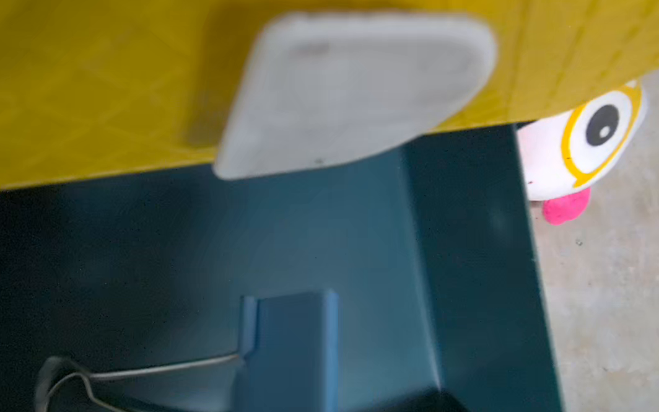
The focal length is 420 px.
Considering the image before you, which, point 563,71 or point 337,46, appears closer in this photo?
point 337,46

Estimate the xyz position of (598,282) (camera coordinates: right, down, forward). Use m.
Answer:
(0.222, 0.062, 0.363)

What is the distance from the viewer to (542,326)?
166mm

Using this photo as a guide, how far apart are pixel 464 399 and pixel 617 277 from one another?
250 mm

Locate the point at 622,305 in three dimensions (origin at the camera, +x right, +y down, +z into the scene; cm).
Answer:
(24.7, 8.1, 36.9)

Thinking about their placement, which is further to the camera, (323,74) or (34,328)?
(34,328)

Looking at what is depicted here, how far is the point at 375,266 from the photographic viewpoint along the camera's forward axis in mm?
205

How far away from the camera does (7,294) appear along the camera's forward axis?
5.48 inches

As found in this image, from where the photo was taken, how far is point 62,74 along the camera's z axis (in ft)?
0.17

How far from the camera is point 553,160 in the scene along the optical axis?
27.0 centimetres

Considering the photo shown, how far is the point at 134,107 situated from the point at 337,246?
0.463 ft

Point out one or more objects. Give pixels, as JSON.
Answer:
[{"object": "blue clip", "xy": [284, 406]}]

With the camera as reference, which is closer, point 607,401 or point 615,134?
point 615,134

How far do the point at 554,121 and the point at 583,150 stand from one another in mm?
32

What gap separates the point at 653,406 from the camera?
35.9 centimetres

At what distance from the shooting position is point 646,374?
364 mm

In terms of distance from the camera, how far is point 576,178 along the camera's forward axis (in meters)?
0.28

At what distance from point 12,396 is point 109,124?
0.464 ft
